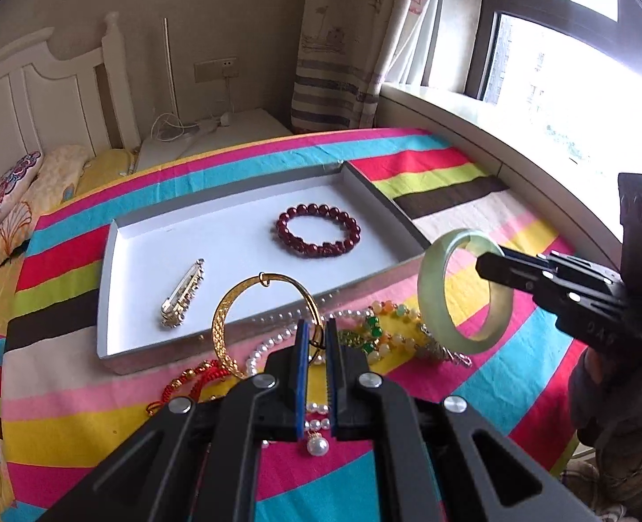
**Question:** From where the camera sits, does point (123, 250) lie nearer than point (492, 201)? (Y/N)
**Answer:** Y.

**Question:** Point (196, 226) vs point (349, 148): is the first one farther from the camera? (Y/N)
**Answer:** N.

**Question:** Distance from camera: which is greater, point (356, 336) or point (102, 249)?
**Answer:** point (102, 249)

